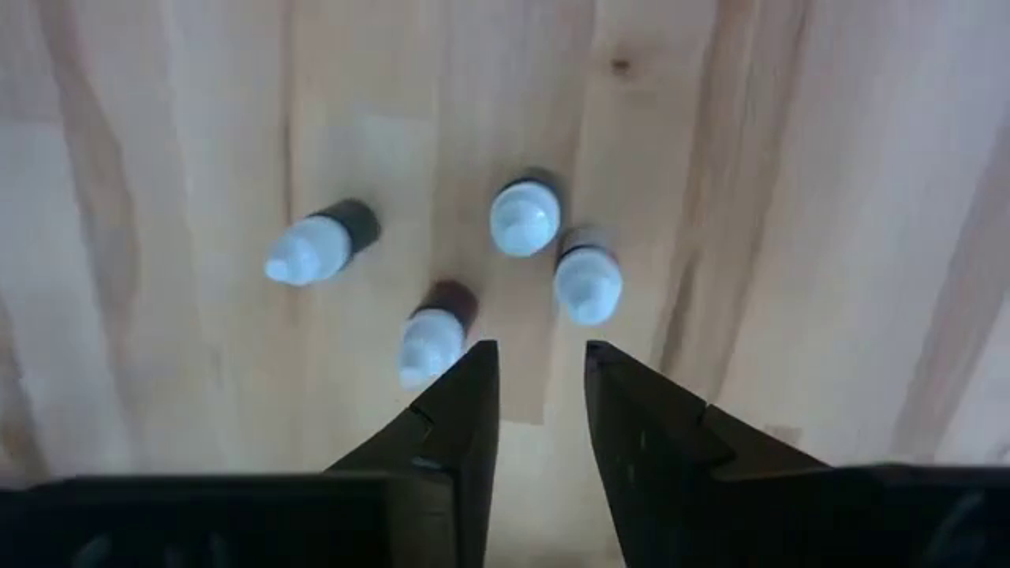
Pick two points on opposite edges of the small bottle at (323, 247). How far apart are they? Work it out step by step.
Real size ≈ 1.7 cm
Endpoints: (300, 220), (341, 268)
Size in pixels = √((341 - 300)² + (268 - 220)²) = 63 px
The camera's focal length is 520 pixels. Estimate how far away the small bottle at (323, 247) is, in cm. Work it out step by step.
Depth = focal length · real size / size in pixels = 520 · 1.7 / 63 = 14.0 cm
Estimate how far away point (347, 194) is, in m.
0.170
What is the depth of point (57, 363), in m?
0.212
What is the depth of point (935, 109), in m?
0.138
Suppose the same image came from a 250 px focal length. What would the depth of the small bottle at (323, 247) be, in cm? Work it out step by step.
Depth = focal length · real size / size in pixels = 250 · 1.7 / 63 = 6.7 cm
